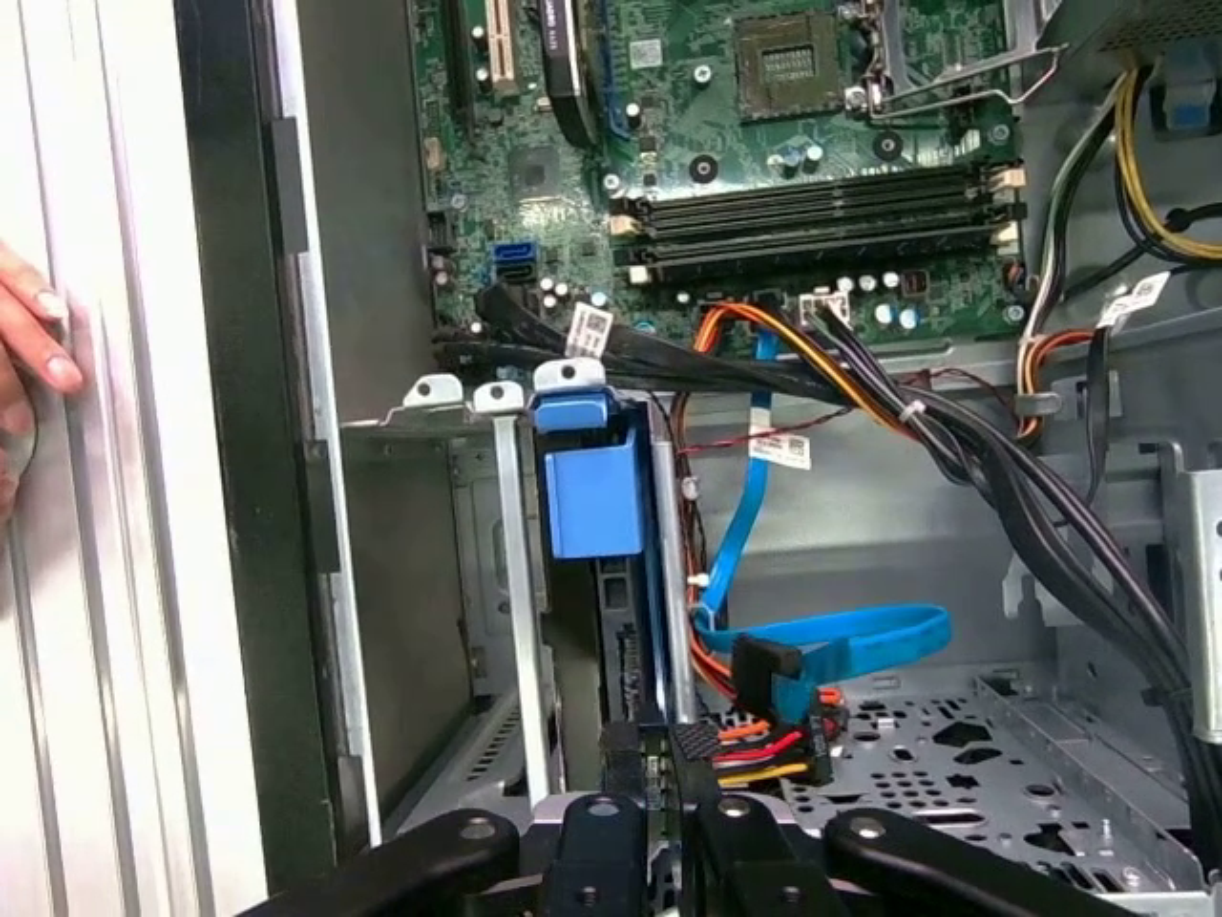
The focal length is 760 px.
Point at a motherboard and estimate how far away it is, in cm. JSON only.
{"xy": [652, 161], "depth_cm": 32.0}
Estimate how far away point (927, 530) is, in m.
0.329
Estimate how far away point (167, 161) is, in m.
0.362
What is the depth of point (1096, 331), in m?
0.244
